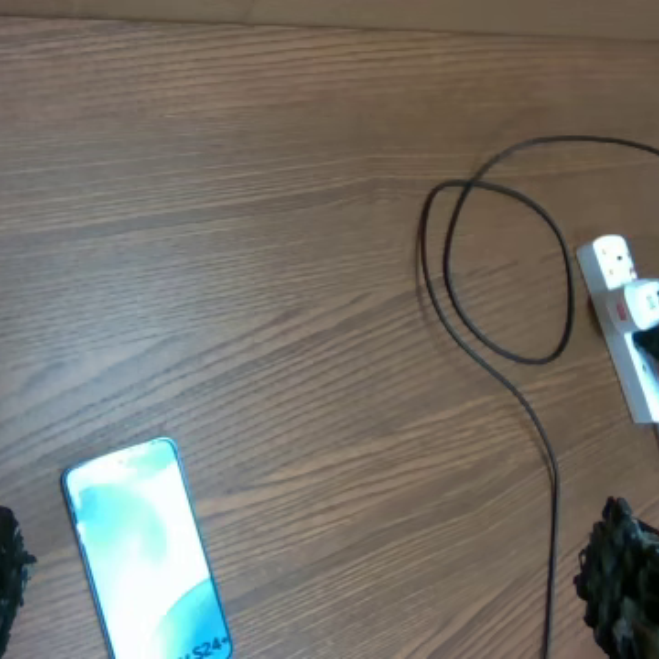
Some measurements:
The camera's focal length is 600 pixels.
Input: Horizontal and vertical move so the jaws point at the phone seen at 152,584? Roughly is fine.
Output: Left 0.11 m; down 0.25 m.
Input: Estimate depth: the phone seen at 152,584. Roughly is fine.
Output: 0.39 m.
